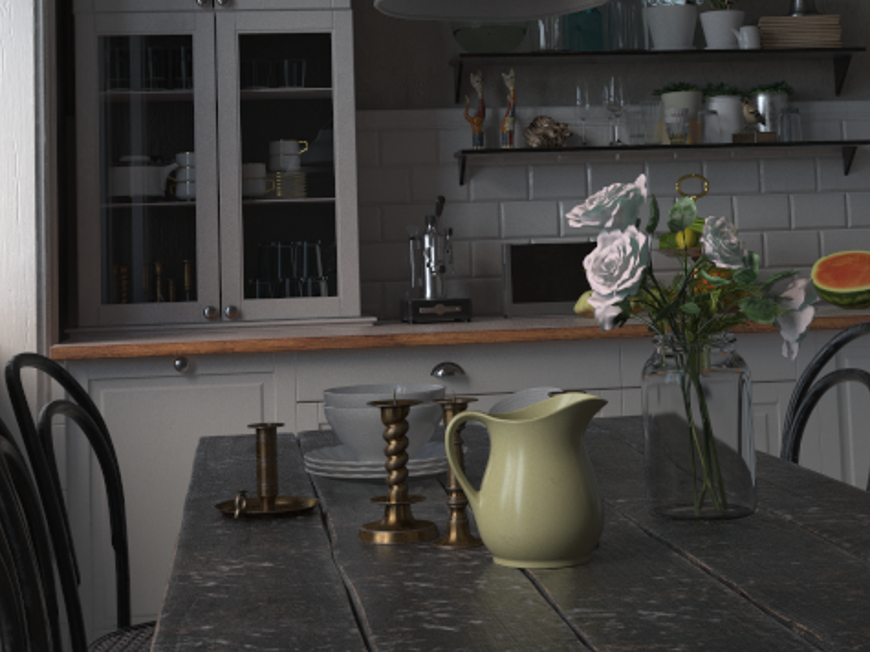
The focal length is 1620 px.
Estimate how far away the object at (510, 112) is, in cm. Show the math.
Opposite edges: (509, 69), (508, 148)
True size ~ 24.9 cm
Size in the image = sqrt((509 - 508)**2 + (148 - 69)**2) = 79 px
Distance = focal length * true size / size in the image = 1620 * 24.9 / 79 = 510.6 cm
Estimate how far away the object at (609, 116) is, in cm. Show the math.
Opposite edges: (607, 78), (613, 145)
True size ~ 21.4 cm
Size in the image = sqrt((613 - 607)**2 + (145 - 78)**2) = 67 px
Distance = focal length * true size / size in the image = 1620 * 21.4 / 67 = 517.4 cm
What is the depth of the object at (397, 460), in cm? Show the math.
Opposite edges: (397, 393), (395, 544)
True size ~ 17.6 cm
Size in the image = sqrt((397 - 395)**2 + (544 - 393)**2) = 151 px
Distance = focal length * true size / size in the image = 1620 * 17.6 / 151 = 188.8 cm
